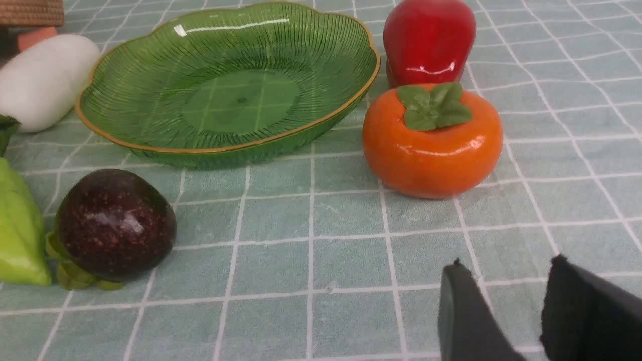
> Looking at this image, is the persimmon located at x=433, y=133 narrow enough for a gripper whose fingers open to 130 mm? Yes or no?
Yes
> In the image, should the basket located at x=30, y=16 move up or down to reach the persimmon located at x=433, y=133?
down
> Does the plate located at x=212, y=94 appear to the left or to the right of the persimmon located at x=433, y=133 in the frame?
left
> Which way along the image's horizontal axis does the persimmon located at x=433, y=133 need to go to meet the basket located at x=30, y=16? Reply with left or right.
left
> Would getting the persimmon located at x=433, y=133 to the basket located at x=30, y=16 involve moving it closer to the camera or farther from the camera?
farther
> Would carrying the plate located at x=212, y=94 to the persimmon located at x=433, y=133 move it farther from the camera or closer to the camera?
closer
